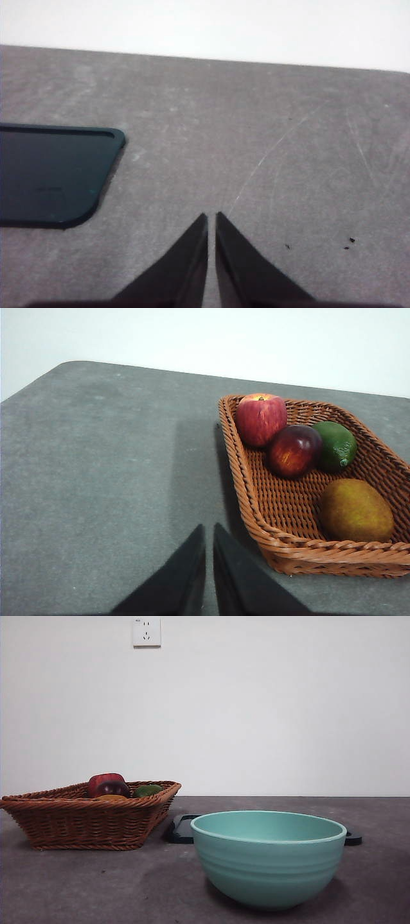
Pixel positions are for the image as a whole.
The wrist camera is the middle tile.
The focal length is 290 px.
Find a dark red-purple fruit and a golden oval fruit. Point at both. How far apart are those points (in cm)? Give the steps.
Dark red-purple fruit: pixel (295, 450), depth ≈ 32.4 cm
Golden oval fruit: pixel (355, 510), depth ≈ 25.1 cm
Gap across the image ≈ 6.3 cm
Depth gap = 32.4 − 25.1 = 7.3 cm
Distance = √(gap across the image² + depth gap²) = √(6.3² + 7.3²) = 9.6 cm
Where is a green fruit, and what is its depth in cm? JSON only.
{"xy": [334, 443], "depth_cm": 35.0}
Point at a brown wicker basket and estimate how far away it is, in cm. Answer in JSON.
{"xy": [256, 520], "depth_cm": 21.2}
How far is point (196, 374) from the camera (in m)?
0.693
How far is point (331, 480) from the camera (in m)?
0.363
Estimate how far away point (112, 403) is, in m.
0.493
